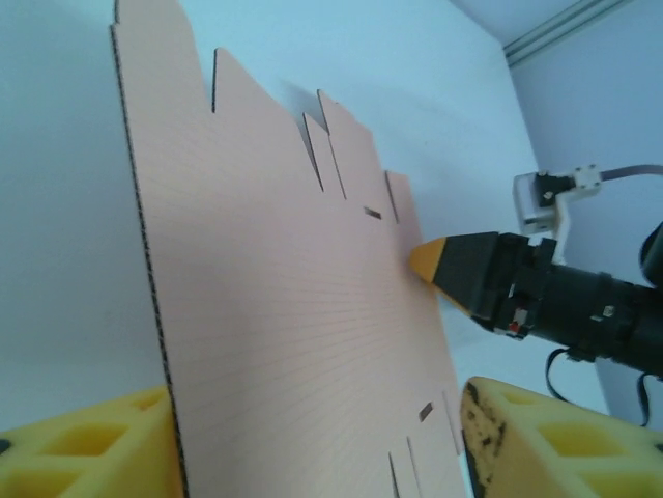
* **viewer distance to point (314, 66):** 333 millimeters
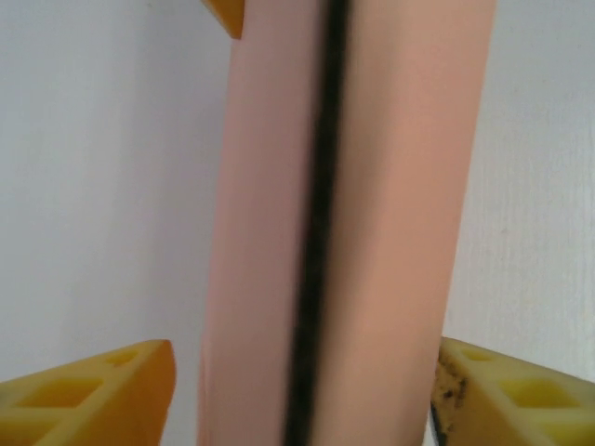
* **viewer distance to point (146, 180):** 269 millimeters
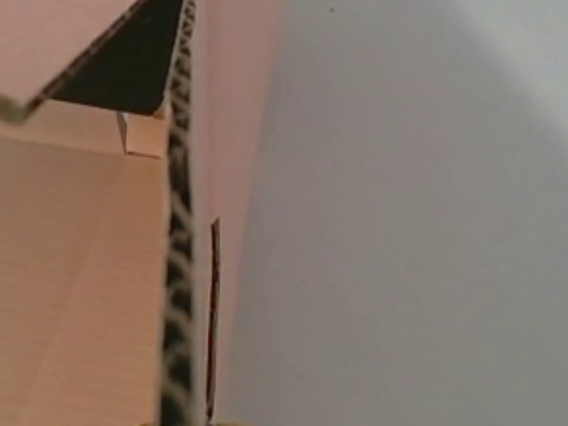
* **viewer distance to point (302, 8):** 290 millimeters
